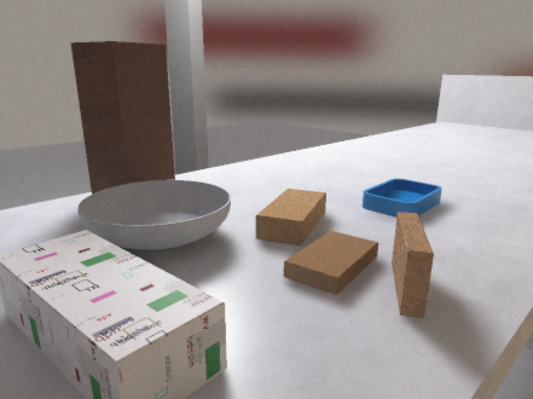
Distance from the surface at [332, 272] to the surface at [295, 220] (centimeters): 8.8
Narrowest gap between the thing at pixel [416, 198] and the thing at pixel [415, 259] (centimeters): 12.2
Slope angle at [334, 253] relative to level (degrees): 0
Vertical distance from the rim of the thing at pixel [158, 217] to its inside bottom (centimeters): 3.1
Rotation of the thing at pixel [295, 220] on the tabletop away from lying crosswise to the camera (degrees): 69
